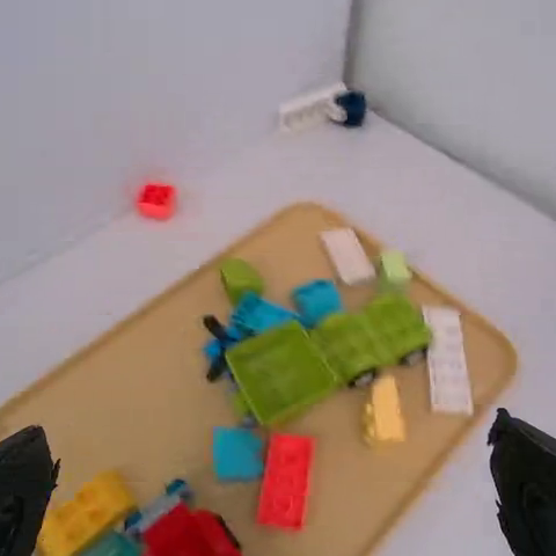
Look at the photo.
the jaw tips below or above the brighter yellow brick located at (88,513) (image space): above
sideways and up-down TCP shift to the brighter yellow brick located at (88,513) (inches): 4.8 left / 7.9 down
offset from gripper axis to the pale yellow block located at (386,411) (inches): 3.4 right / 6.2 down
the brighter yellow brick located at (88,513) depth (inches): 11.9
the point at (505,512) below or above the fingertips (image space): below
